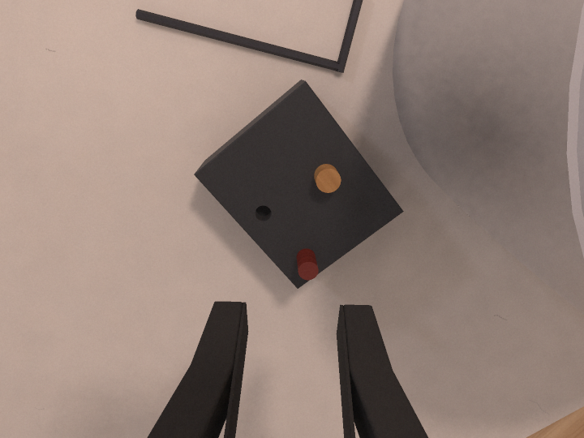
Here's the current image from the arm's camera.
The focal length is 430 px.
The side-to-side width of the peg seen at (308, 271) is 8 mm.
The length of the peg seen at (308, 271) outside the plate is 13 mm.
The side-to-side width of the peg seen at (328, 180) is 9 mm.
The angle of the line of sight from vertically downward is 19 deg.
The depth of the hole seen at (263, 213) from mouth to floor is 7 mm.
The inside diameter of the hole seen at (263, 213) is 6 mm.
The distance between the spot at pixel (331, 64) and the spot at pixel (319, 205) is 58 mm.
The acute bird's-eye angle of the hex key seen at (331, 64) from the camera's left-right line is 14 deg.
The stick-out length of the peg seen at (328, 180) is 8 mm.
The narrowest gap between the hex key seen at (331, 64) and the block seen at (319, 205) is 7 mm.
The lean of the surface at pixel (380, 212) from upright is 90 deg.
